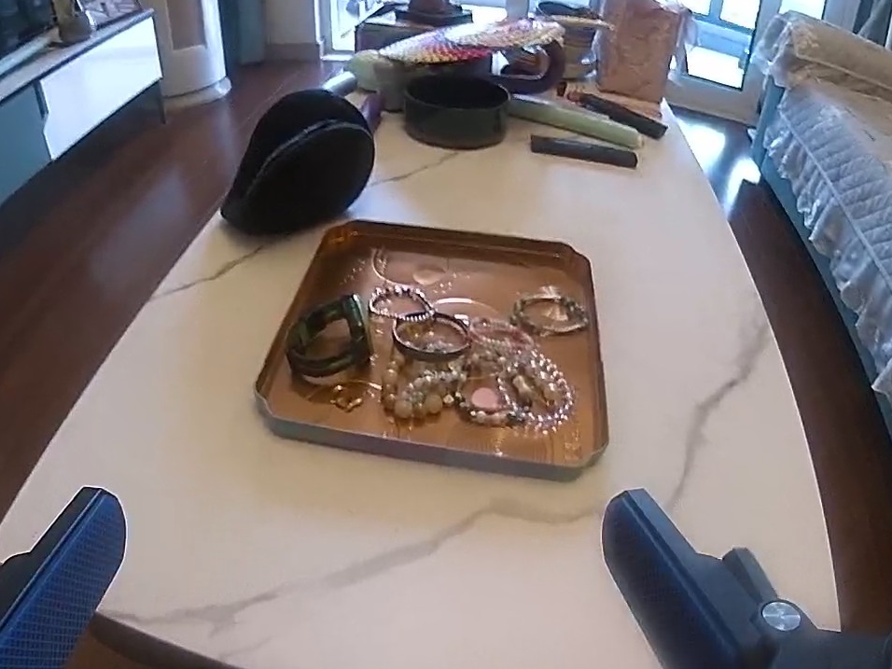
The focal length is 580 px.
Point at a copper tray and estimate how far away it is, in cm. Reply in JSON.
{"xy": [584, 439], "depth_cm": 39.2}
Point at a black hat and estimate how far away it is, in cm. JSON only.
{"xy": [304, 174], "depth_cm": 52.1}
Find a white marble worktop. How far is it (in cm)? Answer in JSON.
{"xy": [453, 561], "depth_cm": 33.1}
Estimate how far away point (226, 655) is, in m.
0.286
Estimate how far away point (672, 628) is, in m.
0.077
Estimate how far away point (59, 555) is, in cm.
8.6
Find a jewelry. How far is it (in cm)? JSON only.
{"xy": [453, 360], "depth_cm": 44.2}
